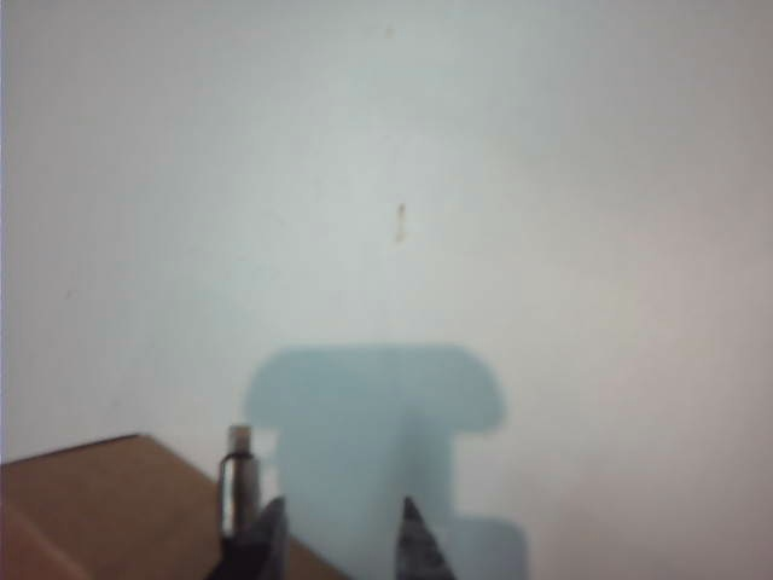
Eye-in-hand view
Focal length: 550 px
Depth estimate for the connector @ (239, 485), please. 12.5 cm.
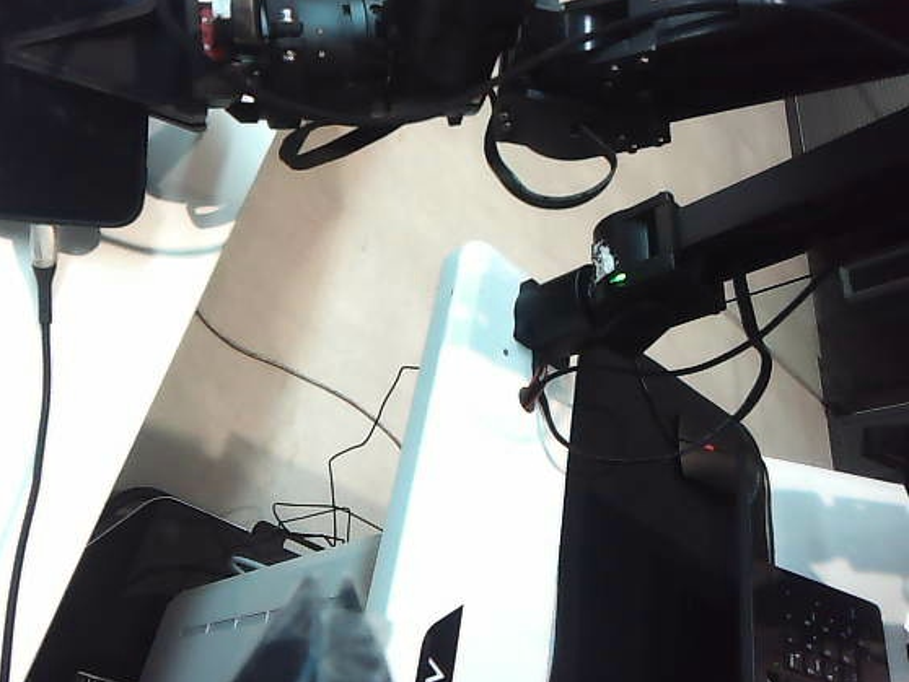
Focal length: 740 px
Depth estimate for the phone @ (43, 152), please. 32.2 cm.
